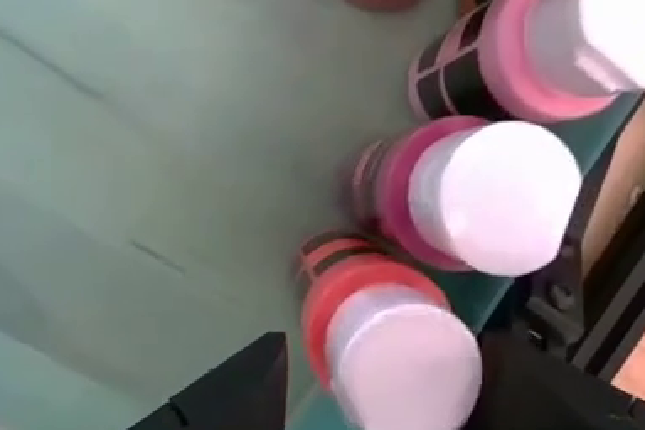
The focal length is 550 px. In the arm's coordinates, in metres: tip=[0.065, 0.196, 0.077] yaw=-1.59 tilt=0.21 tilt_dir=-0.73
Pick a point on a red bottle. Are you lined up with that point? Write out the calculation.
Red bottle: pixel (388, 363)
Spot straight below the gripper: (397, 359)
Offset right in the picture ≈ -0.005 m
Offset up in the picture ≈ 0.006 m
Picture right, in the arm's axes = (cos(yaw), sin(yaw)) = (cos(-1.59), sin(-1.59)) = (-0.019, -1.000)
Picture up, in the arm's axes = (-sin(yaw), cos(yaw)) = (1.000, -0.019)
Move = offset right · picture right + offset up · picture up = -0.005 · (-0.019, -1.000) + 0.006 · (1.000, -0.019) = (0.006, 0.005) m
Target = tip + move = (0.065, 0.196) + (0.006, 0.005) = (0.071, 0.201) m
Distance to move = √(0.006² + 0.005²) = 0.008 m
Lined up (within 0.02 m)? 0.008 < 0.02, so yes
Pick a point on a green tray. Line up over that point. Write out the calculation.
Green tray: pixel (12, 220)
Spot straight below the gripper: (397, 359)
Offset right in the picture ≈ -0.106 m
Offset up in the picture ≈ 0.020 m
Picture right, in the arm's axes = (cos(yaw), sin(yaw)) = (cos(-1.59), sin(-1.59)) = (-0.019, -1.000)
Picture up, in the arm's axes = (-sin(yaw), cos(yaw)) = (1.000, -0.019)
Move = offset right · picture right + offset up · picture up = -0.106 · (-0.019, -1.000) + 0.020 · (1.000, -0.019) = (0.022, 0.106) m
Target = tip + move = (0.065, 0.196) + (0.022, 0.106) = (0.087, 0.302) m
Distance to move = √(0.022² + 0.106²) = 0.108 m
Lined up already (within 0.02 m)? 0.108 ≥ 0.02, so no
